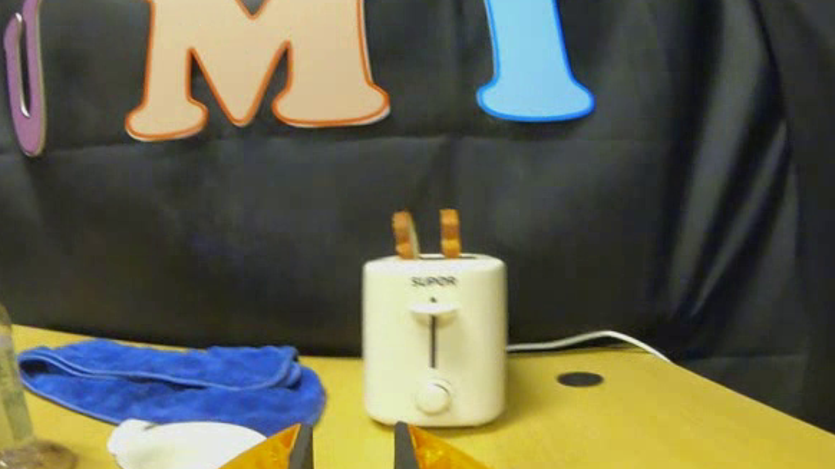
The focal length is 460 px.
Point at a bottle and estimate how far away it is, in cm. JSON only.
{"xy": [17, 459], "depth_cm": 22.2}
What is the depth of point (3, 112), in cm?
61.9
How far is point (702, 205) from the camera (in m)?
0.532
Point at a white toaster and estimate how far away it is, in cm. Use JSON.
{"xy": [432, 337], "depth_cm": 37.8}
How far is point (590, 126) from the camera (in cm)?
56.7
